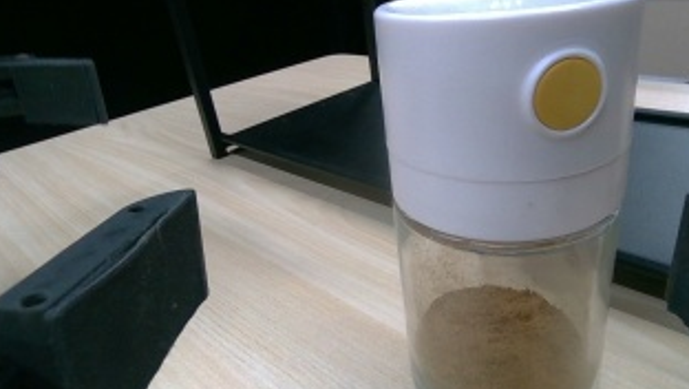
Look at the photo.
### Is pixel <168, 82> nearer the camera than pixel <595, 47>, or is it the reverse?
Pixel <595, 47>

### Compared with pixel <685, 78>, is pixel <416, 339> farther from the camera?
Nope

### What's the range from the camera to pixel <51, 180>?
41.6 centimeters

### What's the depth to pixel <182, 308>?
9.0 centimeters

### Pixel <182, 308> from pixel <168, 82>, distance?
122.8 centimeters

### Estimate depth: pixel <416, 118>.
10.4 centimeters

